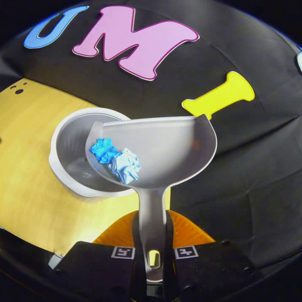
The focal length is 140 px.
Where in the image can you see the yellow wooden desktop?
(14, 180)

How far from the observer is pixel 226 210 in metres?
0.48

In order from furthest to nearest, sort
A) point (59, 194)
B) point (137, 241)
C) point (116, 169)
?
point (59, 194) > point (116, 169) > point (137, 241)

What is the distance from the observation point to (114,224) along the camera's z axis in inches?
3.94

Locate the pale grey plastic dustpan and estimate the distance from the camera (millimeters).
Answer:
(170,147), 180 millimeters

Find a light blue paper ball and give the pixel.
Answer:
[125, 166]

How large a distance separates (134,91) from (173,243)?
1.641 feet

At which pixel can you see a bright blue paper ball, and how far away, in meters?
(103, 150), 0.176 meters

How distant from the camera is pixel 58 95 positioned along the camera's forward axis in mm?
501

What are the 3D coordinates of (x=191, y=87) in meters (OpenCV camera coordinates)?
(0.132, -0.233, 0.374)

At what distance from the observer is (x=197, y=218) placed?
53.4 centimetres

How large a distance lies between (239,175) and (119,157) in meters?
0.58

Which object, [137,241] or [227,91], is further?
[227,91]

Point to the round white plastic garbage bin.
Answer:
(65, 168)

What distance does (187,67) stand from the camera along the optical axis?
0.32 m

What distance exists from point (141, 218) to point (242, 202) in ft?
1.92

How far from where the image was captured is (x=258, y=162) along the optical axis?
0.47 meters

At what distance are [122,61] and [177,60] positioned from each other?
17.2 cm

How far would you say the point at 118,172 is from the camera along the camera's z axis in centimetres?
16.5

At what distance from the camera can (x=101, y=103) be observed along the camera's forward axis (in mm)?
547

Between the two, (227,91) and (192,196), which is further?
(192,196)

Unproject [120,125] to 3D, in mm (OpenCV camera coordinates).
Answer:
(-46, -43, 195)
